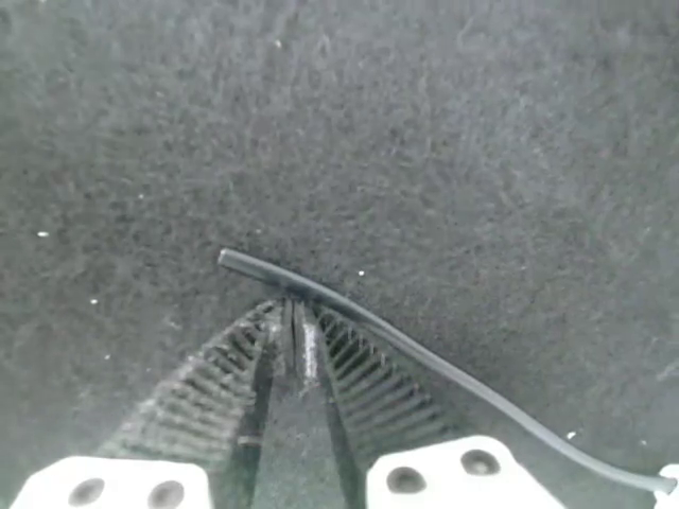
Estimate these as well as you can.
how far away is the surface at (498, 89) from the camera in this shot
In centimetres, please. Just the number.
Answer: 10.3
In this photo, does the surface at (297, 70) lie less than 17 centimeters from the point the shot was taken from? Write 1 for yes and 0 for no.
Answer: 1
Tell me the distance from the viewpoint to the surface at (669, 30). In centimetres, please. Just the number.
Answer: 10.1
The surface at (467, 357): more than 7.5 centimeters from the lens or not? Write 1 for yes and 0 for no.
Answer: 1
